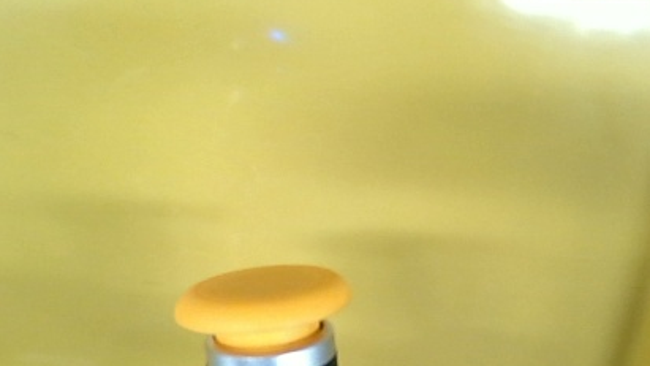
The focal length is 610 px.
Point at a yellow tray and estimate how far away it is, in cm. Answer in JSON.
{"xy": [529, 105], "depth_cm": 20.8}
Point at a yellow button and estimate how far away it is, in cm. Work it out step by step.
Pixel: (258, 308)
Edges: (177, 321), (350, 296)
Size in pixels = √((350 − 177)² + (321 − 296)²) = 175 px
Physical size ≈ 3.9 cm
Distance from the camera = focal length × physical size ÷ size in pixels = 610 × 3.9 ÷ 175 = 13.6 cm
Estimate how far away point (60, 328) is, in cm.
22.9
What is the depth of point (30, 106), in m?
0.199
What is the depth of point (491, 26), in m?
0.198
